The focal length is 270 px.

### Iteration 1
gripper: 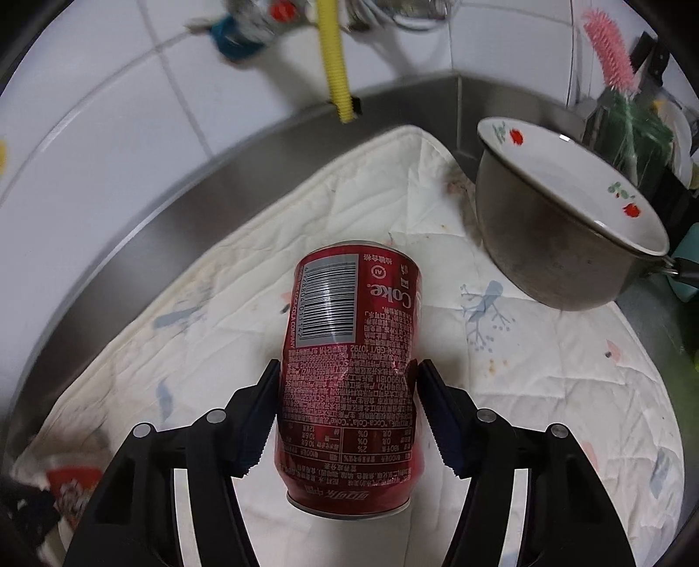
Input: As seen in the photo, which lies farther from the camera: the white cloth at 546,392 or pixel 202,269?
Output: pixel 202,269

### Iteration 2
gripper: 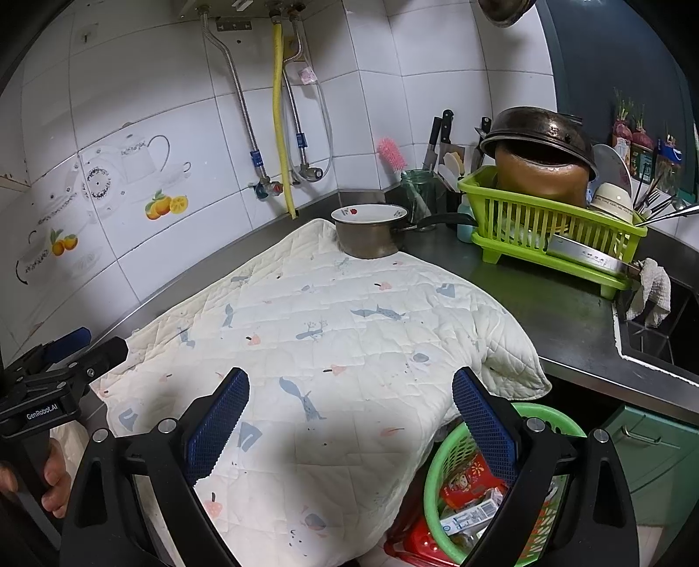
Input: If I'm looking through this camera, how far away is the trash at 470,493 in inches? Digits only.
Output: 12.5
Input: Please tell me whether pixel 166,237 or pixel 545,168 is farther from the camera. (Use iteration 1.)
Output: pixel 545,168
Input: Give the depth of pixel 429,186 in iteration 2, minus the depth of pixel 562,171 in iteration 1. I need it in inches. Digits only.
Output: 19.3
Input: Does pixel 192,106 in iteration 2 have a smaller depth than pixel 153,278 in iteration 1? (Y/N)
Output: N
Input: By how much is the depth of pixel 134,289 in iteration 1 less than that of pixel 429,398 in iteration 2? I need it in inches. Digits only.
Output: 6.1
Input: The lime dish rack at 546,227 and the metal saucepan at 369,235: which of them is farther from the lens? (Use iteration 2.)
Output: metal saucepan
